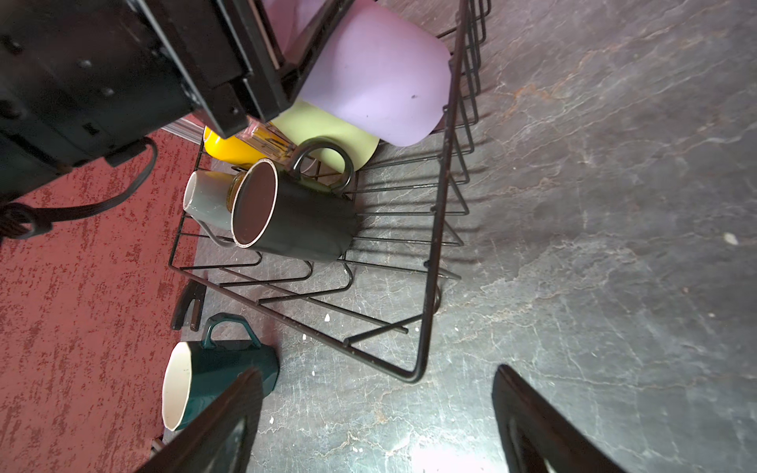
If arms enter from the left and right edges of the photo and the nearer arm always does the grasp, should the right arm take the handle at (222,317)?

no

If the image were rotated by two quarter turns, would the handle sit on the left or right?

right

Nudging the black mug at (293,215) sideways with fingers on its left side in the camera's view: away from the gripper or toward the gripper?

toward the gripper

